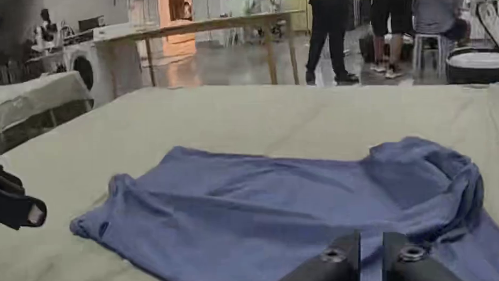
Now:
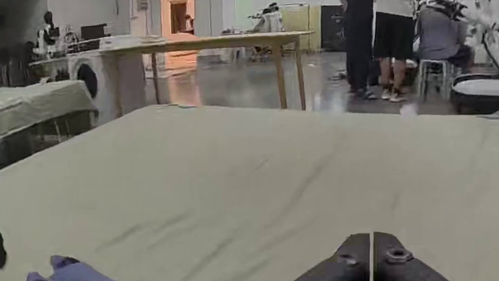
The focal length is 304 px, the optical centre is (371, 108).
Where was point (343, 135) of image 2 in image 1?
[324, 106]
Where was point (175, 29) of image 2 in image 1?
[174, 17]
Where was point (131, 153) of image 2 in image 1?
[115, 134]
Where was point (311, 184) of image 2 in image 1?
[276, 153]
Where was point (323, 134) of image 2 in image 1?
[300, 107]
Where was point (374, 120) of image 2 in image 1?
[356, 91]
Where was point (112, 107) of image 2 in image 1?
[109, 96]
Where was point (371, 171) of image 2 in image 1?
[338, 140]
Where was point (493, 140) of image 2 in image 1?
[474, 108]
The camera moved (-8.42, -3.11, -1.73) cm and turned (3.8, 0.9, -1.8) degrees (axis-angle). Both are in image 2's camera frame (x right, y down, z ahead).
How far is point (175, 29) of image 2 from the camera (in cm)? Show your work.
In image 1: (174, 17)
Lens distortion: too large to triangulate
Estimated depth: about 687.8 cm
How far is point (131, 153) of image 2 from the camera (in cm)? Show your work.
In image 1: (115, 134)
Lens distortion: too large to triangulate
Estimated depth: about 71.1 cm
